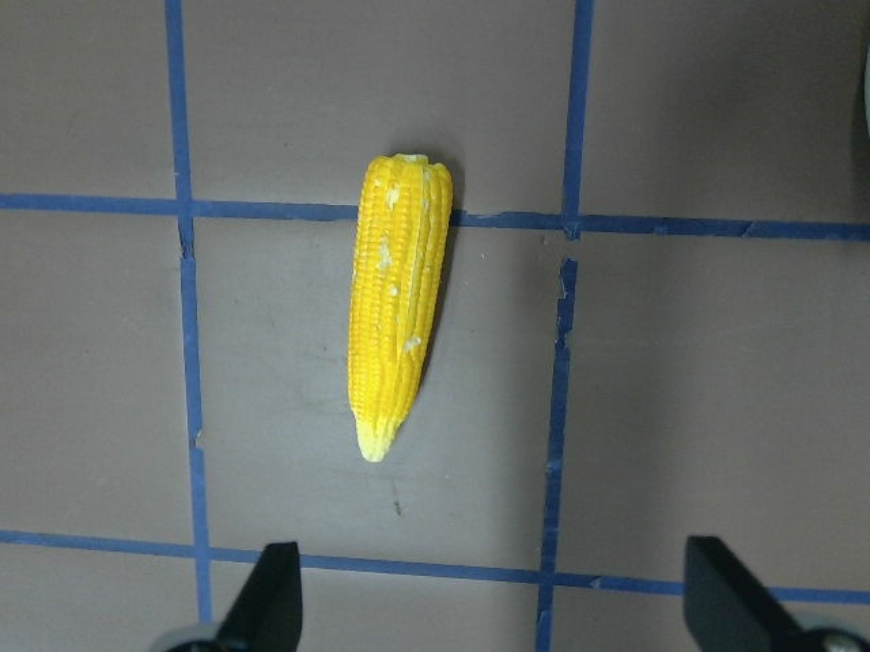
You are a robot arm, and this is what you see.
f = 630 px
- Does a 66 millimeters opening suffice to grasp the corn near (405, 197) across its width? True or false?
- true
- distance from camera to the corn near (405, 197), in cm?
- 33.3 centimeters
